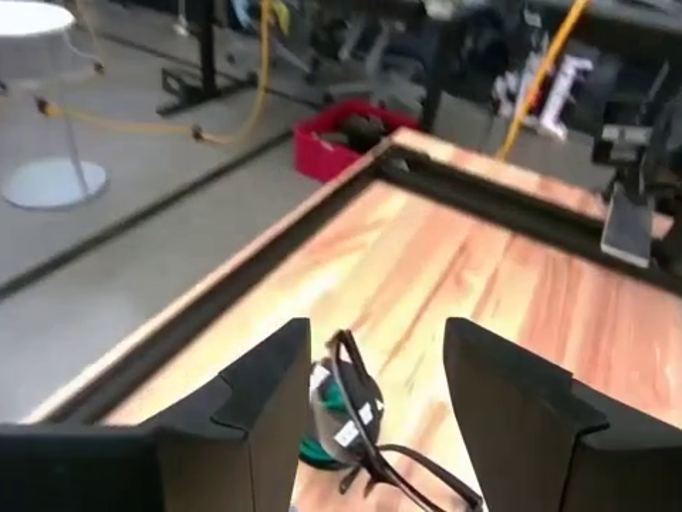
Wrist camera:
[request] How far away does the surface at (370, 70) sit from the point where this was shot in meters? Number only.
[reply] 2.73
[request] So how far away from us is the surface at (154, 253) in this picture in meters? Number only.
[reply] 1.68
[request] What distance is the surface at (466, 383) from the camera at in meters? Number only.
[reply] 0.09
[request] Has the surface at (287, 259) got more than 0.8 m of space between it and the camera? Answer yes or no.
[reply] no
